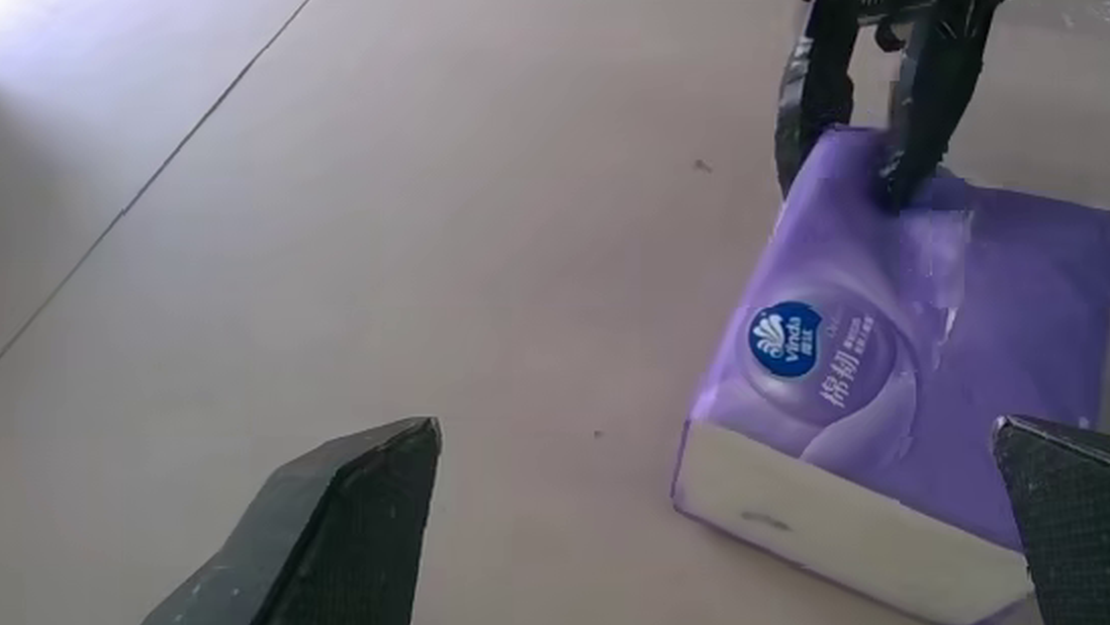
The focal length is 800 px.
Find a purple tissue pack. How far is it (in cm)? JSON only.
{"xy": [880, 342], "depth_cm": 17.8}
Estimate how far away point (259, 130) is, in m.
0.31
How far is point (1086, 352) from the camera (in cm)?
18.1
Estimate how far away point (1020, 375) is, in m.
0.18
